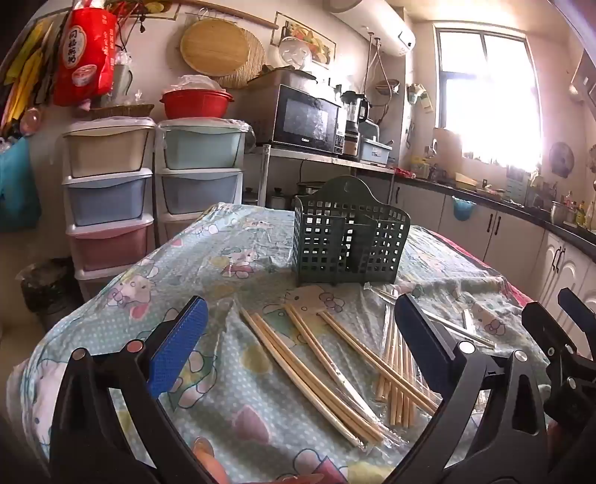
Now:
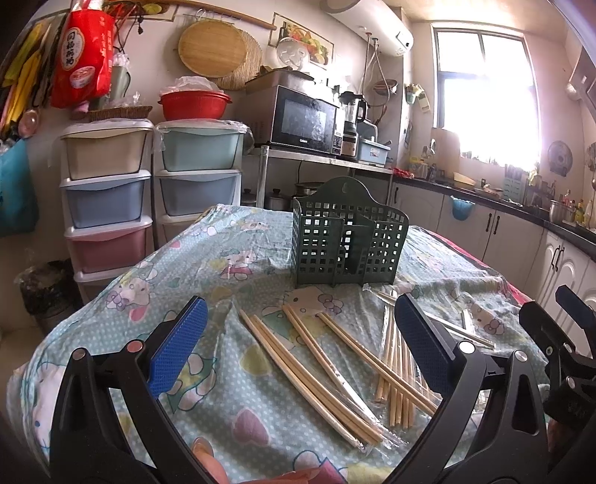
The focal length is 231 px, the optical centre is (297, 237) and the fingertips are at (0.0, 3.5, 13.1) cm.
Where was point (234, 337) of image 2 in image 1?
[235, 335]
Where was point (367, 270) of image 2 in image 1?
[368, 269]
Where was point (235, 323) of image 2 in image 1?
[237, 321]
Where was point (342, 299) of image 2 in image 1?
[343, 297]
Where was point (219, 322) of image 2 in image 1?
[220, 320]
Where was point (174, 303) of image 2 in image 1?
[176, 301]
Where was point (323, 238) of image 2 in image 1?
[325, 236]
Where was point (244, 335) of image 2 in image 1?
[245, 333]
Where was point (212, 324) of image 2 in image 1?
[213, 322]
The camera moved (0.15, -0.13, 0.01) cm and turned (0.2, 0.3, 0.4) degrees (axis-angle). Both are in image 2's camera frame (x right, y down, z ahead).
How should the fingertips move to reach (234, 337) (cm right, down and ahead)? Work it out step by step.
Same point in image 1: (235, 335)
Lens distortion: small
Without the rotation = (235, 335) rotated by (-0.2, -0.3, -0.4) degrees = (234, 337)
Parallax in x = 234 - 234 = 0 px, too small to triangulate
Depth by eye ≈ 20.7 cm
Right of the camera ≈ -6.3 cm
Down from the camera ≈ 9.9 cm
From the fingertips = (right, down, depth) - fingertips = (-6.3, 9.9, 20.7) - (0.0, 3.5, 13.1) = (-6.3, 6.4, 7.6) cm
If I closed now, would that point be between the fingertips? no
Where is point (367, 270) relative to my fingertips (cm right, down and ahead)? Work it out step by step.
Same point in image 1: (368, 269)
Lens distortion: small
Without the rotation = (368, 269) rotated by (-0.2, -0.3, -0.4) degrees = (367, 269)
Parallax in y = 269 - 270 = -1 px, too small to triangulate
Depth by eye ≈ 35.3 cm
Right of the camera ≈ 11.2 cm
Down from the camera ≈ 5.3 cm
From the fingertips = (right, down, depth) - fingertips = (11.2, 5.3, 35.3) - (0.0, 3.5, 13.1) = (11.2, 1.8, 22.2) cm
If I closed now, would that point be between the fingertips? no
